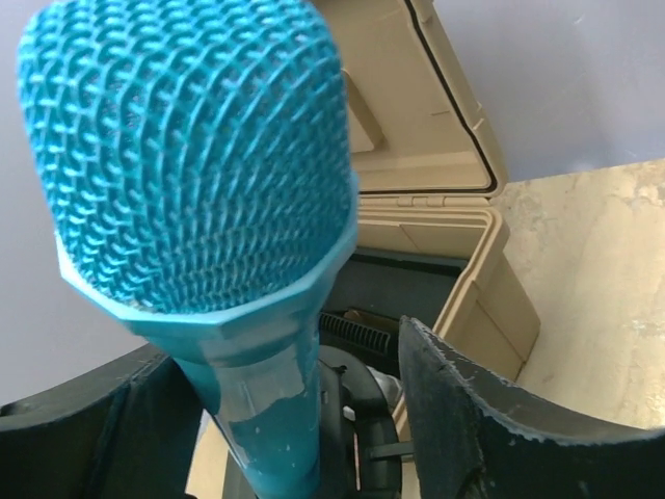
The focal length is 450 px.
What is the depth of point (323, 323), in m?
0.562
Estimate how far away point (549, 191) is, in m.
0.580
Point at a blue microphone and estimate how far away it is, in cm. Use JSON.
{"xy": [182, 93], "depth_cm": 5.6}
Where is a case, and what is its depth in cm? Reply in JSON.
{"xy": [426, 153], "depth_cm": 43.9}
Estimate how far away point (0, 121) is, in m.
0.579
